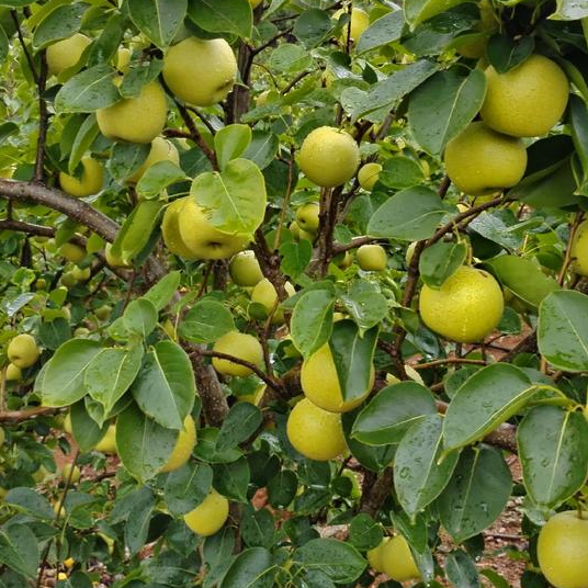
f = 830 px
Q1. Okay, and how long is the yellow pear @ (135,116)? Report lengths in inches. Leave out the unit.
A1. 2.5

